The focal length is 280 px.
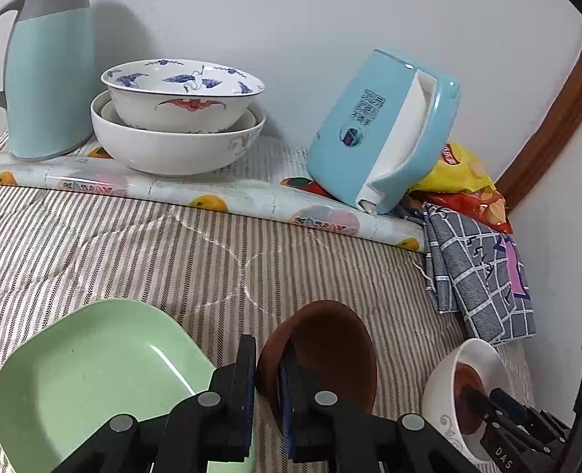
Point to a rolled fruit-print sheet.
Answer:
(195,193)

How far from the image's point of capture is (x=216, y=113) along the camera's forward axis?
0.237 metres

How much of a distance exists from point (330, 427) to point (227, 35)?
0.418m

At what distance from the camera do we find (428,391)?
20.2 centimetres

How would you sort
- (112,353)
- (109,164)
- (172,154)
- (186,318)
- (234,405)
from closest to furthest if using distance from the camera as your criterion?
1. (234,405)
2. (112,353)
3. (186,318)
4. (172,154)
5. (109,164)

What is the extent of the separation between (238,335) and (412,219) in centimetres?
28.8

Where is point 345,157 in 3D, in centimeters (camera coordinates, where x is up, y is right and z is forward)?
(9.4, 6.5, 32.5)

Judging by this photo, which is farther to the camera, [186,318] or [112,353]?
[186,318]

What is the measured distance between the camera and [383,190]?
0.310 meters

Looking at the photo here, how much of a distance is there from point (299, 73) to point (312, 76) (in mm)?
20

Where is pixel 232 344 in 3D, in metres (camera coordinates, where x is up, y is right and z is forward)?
(-0.080, -0.043, 0.199)

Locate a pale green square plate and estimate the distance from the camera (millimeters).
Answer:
(84, 380), 124 millimeters

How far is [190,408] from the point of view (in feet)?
0.209

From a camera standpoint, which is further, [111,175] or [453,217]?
[453,217]

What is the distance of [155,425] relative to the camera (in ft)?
0.194

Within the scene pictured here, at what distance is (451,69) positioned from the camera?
1.189 feet

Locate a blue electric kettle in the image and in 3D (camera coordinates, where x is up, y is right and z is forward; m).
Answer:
(384, 130), at (0.118, 0.104, 0.288)

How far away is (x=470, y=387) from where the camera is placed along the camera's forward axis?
0.208 meters

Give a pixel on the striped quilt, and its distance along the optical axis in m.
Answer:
(93, 246), 0.204 m

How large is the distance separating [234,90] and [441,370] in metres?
0.377

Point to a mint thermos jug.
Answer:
(47,66)

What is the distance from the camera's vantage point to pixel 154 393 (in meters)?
0.141

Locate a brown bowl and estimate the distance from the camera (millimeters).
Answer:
[328,347], 125 millimeters
